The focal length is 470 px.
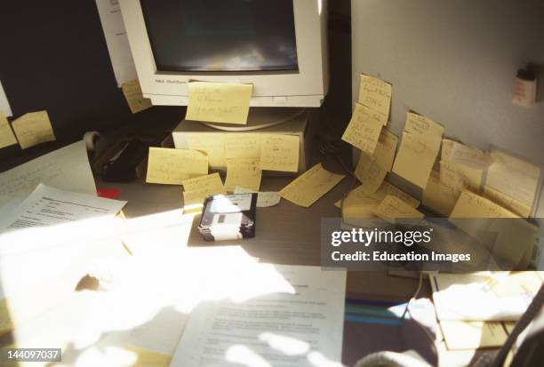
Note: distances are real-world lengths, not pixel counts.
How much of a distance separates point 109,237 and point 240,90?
1.42ft

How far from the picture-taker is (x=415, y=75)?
87 centimetres

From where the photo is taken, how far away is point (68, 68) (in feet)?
4.01

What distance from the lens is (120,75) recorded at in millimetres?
1262

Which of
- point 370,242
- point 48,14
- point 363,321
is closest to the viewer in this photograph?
point 363,321

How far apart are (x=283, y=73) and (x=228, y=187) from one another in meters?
0.29

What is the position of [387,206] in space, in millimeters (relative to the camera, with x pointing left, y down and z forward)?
(-238, 48, 979)

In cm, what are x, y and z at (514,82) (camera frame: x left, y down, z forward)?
(-37, -15, 71)

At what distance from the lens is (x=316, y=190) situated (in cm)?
109

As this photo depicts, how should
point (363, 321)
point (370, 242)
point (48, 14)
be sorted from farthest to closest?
point (48, 14), point (370, 242), point (363, 321)

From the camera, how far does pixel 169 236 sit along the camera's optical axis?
3.30 feet

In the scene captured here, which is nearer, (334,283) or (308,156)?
(334,283)

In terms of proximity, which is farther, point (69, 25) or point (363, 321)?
point (69, 25)

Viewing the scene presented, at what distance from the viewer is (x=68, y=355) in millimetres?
776

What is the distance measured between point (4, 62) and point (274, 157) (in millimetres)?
690

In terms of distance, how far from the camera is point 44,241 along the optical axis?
1.00 metres

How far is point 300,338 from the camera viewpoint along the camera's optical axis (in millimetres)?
754

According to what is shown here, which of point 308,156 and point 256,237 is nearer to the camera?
point 256,237

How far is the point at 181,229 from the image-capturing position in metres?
1.02

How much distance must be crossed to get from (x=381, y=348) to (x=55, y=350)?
533mm

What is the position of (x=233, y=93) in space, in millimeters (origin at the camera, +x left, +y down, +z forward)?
(89, -206, 1088)

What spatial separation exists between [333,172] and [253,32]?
0.37 metres

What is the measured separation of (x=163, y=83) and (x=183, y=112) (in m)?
0.25
